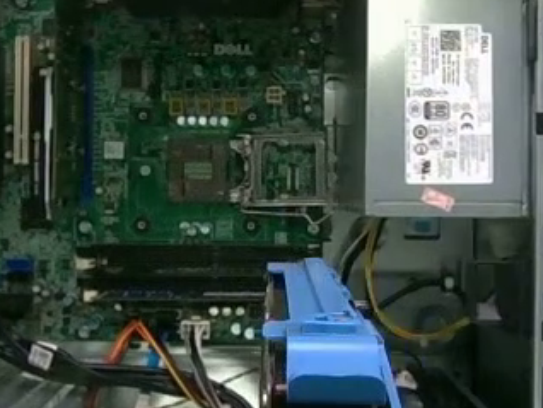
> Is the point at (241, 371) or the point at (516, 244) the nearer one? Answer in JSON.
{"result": "point at (516, 244)"}
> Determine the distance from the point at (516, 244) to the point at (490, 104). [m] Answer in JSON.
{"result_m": 0.073}
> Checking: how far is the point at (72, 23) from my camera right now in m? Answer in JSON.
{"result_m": 0.421}
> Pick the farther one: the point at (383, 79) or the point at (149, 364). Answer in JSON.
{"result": "point at (149, 364)"}
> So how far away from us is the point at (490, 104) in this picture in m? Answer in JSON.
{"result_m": 0.326}
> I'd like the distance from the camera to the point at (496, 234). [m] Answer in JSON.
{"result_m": 0.393}
